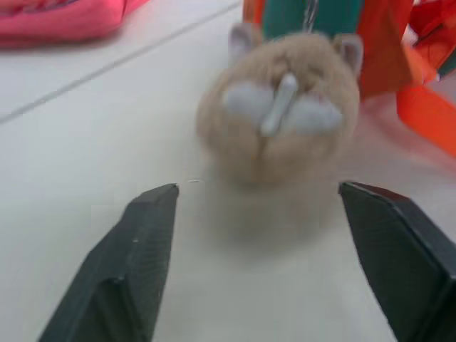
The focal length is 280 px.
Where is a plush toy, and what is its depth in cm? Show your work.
Location: (278, 117)
Endpoints: (204, 97), (358, 114)
Size in pixels = sqrt((358 - 204)^2 + (114 - 97)^2) = 155 px
True size: about 7.0 cm
Depth = focal length * true size / size in pixels = 280 * 7.0 / 155 = 12.6 cm
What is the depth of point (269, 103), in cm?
11.8
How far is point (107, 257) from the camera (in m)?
0.061
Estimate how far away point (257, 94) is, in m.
0.118
